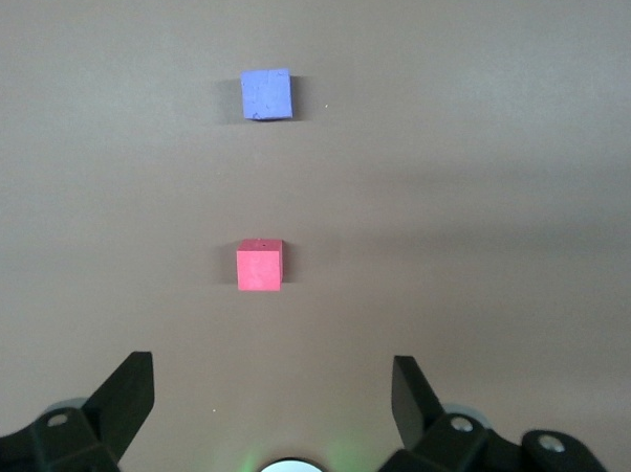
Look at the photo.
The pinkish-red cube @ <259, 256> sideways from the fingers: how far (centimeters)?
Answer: left 4.5 centimeters
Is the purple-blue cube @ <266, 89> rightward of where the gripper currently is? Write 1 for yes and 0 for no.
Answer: 0
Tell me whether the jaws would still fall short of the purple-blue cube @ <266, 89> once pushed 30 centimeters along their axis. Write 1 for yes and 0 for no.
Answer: 1
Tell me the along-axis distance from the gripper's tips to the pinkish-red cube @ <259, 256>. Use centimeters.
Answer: approx. 40.4 centimeters
